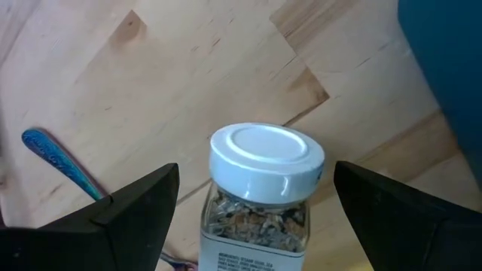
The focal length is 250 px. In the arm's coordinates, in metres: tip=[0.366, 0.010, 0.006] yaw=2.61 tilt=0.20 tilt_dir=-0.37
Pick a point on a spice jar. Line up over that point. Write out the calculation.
Spice jar: at (259, 191)
Where the gripper would land: (263, 175)
Gap right in the picture ≈ 0.001 m
Gap up in the picture ≈ 0.009 m (measured parallel to the ground, though from here the point appears below the landing spot)
Picture right, in the arm's axes = (cos(yaw), sin(yaw)) = (cos(2.61), sin(2.61)) = (-0.862, 0.507)
Picture up, in the arm's axes = (-sin(yaw), cos(yaw)) = (-0.507, -0.862)
Move = gap right × picture right + gap up × picture up = 0.001 × (-0.862, 0.507) + 0.009 × (-0.507, -0.862) = (-0.005, -0.007) m
Target = tip + move = (0.366, 0.010) + (-0.005, -0.007) = (0.361, 0.003) m
Length of the move = √((-0.005)² + (-0.007)²) = 0.009 m
Lined up to begin with (within 0.02 m)? 0.009 < 0.02, so yes
